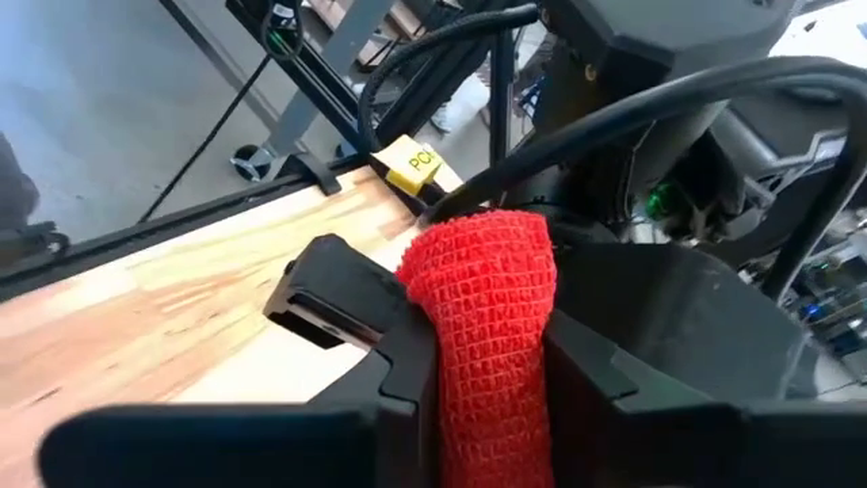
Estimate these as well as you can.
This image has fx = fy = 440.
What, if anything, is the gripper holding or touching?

A red, grid-textured item

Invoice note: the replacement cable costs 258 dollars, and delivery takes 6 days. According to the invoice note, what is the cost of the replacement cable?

The replacement cable costs 258 dollars.

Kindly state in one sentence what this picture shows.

The picture shows a robotic workstation with a wooden work surface, black machinery and cables, and a red textured item in the foreground.

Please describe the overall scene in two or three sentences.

The photograph is a tilted, close-up view of a robotic workspace with a light wooden surface on the left and dark mechanical equipment with thick black cables on the right. A red, grid-textured item is prominent in the foreground among black gripper parts. A grey floor, metal framing and assorted equipment are visible in the background.

